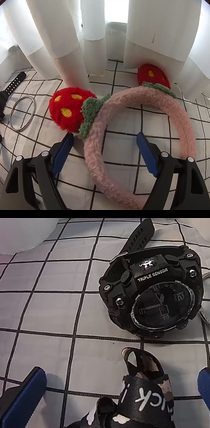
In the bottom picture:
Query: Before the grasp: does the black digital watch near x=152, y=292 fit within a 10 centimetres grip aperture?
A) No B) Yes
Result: B
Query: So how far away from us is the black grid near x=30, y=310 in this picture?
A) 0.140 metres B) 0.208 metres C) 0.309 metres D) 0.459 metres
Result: A
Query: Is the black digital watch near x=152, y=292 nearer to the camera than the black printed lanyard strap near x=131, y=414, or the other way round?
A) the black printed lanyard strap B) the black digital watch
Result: A
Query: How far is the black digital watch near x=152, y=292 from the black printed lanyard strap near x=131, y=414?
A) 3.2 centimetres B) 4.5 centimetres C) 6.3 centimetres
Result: C
